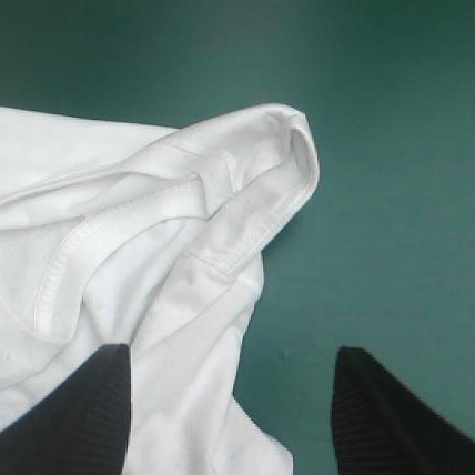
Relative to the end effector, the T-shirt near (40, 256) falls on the left.
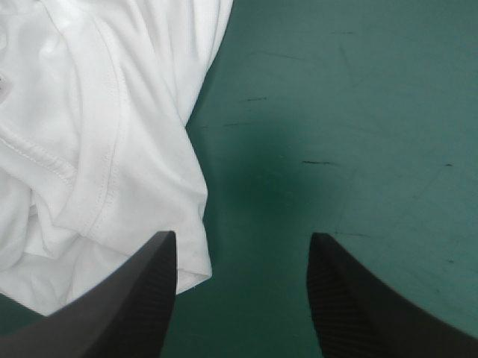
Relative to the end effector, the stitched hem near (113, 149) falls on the left.
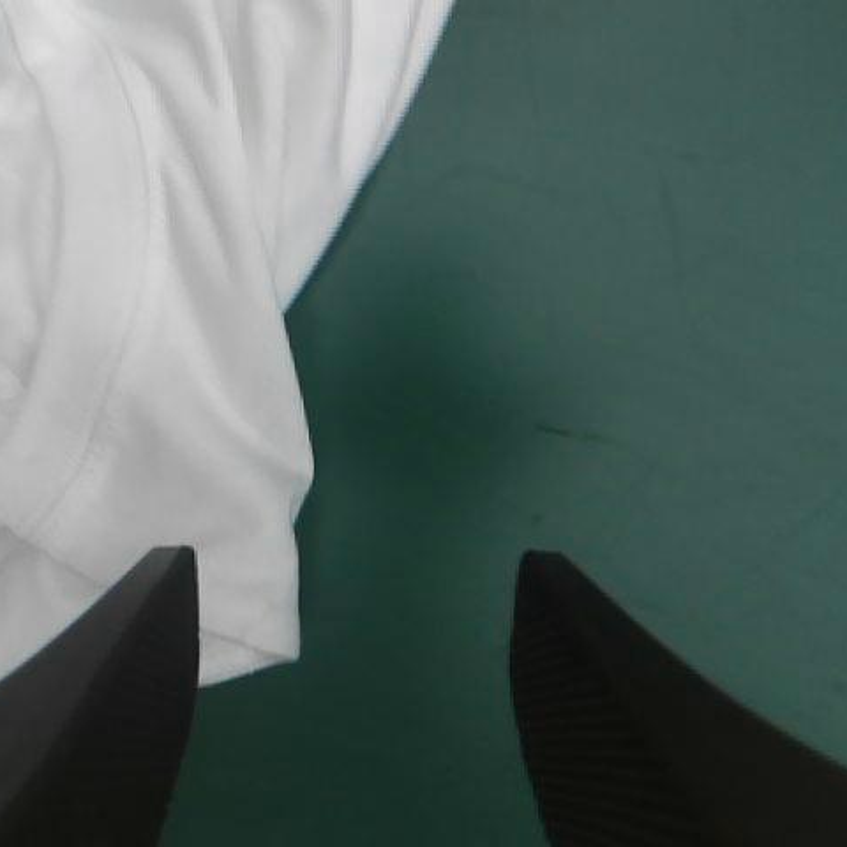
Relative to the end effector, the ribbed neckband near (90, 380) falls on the left.
